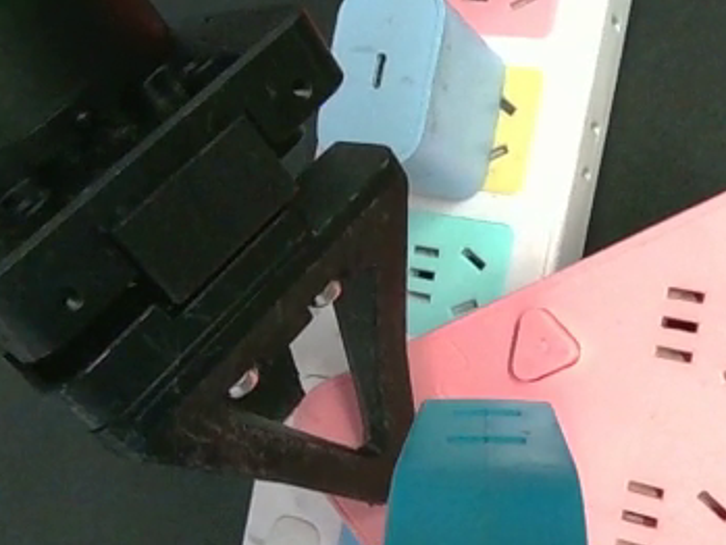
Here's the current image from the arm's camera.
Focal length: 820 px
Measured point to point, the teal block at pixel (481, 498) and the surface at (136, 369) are 7.0 cm apart.
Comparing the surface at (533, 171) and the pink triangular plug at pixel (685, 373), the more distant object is the surface at (533, 171).
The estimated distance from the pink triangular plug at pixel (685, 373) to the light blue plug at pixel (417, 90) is 8.4 cm.
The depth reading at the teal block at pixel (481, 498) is 6.9 cm.
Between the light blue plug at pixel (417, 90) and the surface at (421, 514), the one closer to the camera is the surface at (421, 514).
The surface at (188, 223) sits 12.3 cm from the camera.
